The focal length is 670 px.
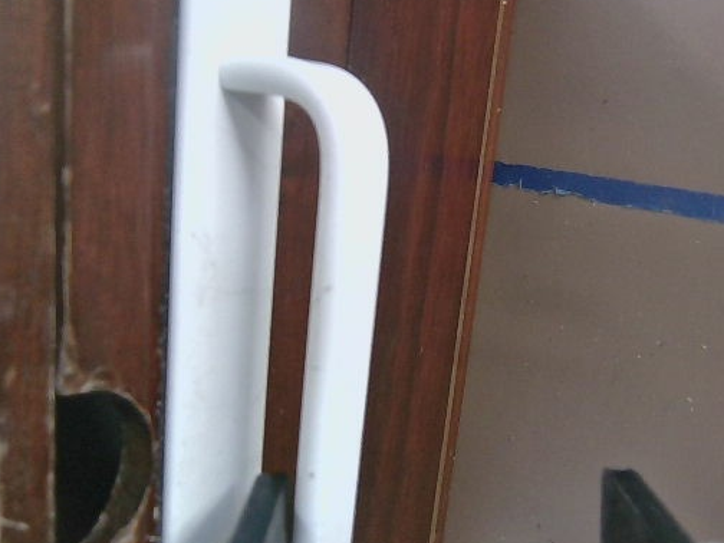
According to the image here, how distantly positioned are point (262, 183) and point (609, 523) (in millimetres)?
104

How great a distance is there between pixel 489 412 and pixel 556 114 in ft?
0.425

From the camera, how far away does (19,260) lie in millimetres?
103

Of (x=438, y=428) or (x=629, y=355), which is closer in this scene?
(x=629, y=355)

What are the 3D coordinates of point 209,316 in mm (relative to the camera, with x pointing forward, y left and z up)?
(135, 30, -9)

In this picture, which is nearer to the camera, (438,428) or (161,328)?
(161,328)

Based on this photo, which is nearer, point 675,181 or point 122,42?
point 122,42

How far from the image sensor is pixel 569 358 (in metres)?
0.268

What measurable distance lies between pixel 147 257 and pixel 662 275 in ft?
0.634

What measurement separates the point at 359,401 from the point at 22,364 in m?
0.058

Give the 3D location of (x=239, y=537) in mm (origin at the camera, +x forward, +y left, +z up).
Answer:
(125, 22, -49)

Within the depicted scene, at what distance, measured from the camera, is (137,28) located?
11.2 cm

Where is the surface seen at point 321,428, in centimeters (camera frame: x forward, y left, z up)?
(12.6, 0.8, -2.9)

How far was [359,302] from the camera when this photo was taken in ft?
0.404

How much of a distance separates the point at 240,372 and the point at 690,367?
0.179 m

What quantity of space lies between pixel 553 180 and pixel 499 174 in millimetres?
23

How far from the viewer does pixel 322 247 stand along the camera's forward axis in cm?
12.0

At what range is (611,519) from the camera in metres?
0.141

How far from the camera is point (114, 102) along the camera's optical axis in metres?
0.111

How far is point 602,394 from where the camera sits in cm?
26.3

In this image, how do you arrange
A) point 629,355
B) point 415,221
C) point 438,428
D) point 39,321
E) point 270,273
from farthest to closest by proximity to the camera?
point 438,428 → point 629,355 → point 415,221 → point 270,273 → point 39,321

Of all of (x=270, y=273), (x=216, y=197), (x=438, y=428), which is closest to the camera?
(x=216, y=197)

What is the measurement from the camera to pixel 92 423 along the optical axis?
0.124m
